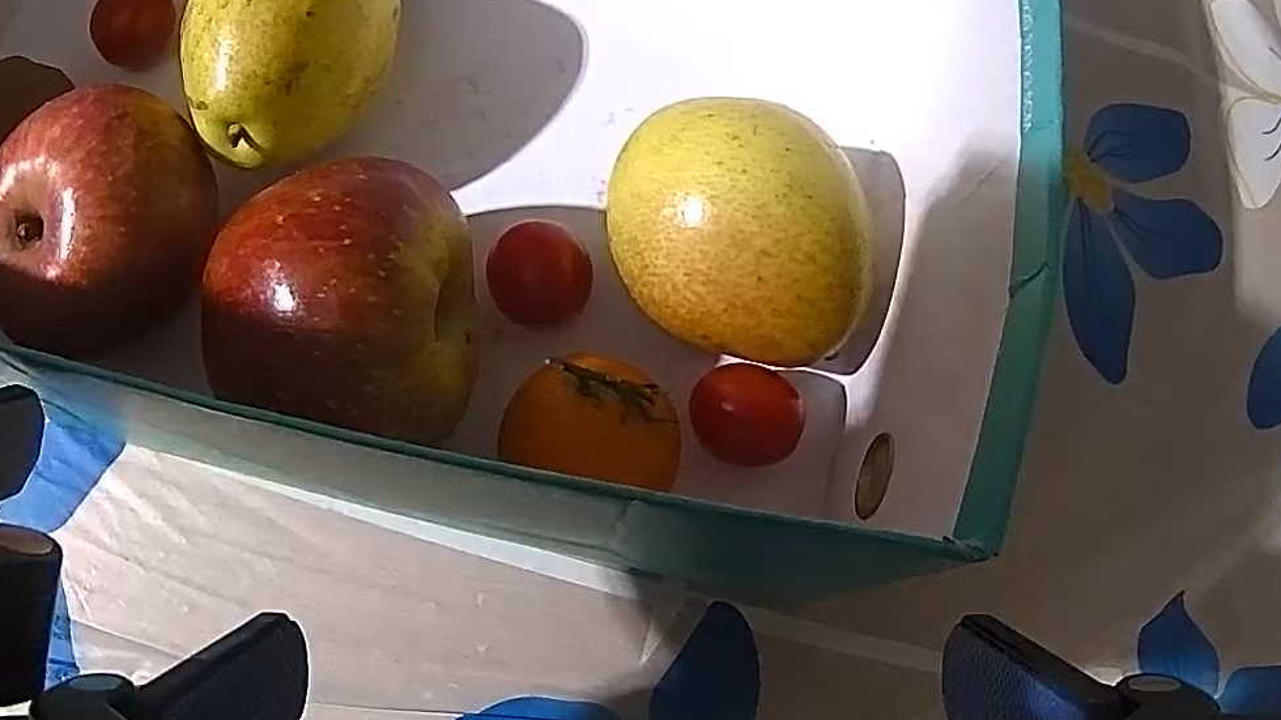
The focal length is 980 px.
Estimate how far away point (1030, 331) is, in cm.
14.5
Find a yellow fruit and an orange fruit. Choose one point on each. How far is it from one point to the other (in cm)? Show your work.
Yellow fruit: pixel (735, 204), depth ≈ 20.5 cm
Orange fruit: pixel (590, 416), depth ≈ 20.9 cm
Difference across the image ≈ 5.5 cm
Depth difference = 20.9 - 20.5 = 0.4 cm
Distance = √(difference across the image² + depth difference²) = √(5.5² + 0.4²) = 5.5 cm
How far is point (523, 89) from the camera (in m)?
0.268
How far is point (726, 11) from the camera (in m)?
0.280
